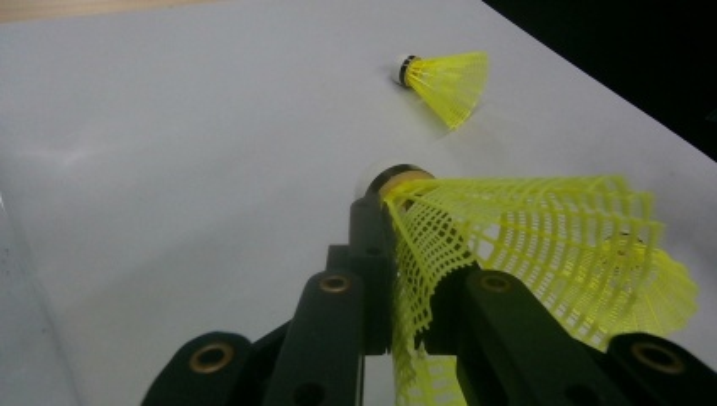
The point at (347, 305) — depth, in cm? -> 6.6 cm
In this picture, how far from the camera is the point at (188, 318), in cm? -> 17.8 cm
Judging from the image, how far is the point at (232, 264) from the point at (63, 318), in cm? -> 7.6 cm
Compared with the point at (452, 259), is the point at (63, 318) closer to the camera? -> No
Depth to the point at (274, 296), please. (in cm) -> 19.5 cm
What depth would a depth sensor at the camera report for the point at (320, 153), in cm? -> 26.6 cm
Camera-to-point at (232, 264) range, in cm? -> 20.0 cm
In the actual world, the point at (320, 153) is how far from the point at (452, 259), in cm? -> 19.8 cm
